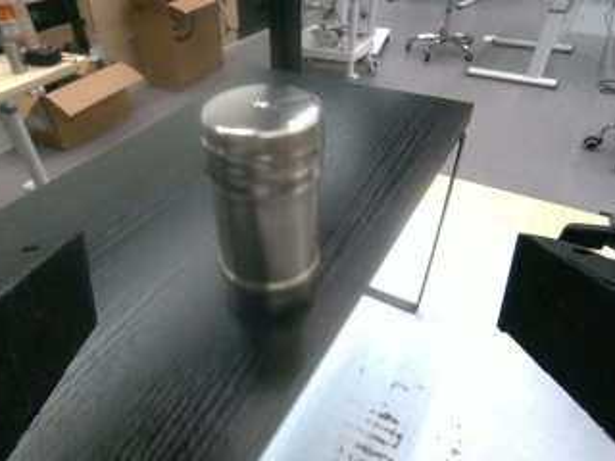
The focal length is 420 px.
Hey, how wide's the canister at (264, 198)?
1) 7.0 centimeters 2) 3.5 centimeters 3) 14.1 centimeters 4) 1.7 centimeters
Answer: 2
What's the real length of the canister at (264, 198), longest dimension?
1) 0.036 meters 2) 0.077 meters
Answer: 2
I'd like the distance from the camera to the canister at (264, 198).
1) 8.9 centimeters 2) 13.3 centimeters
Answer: 2
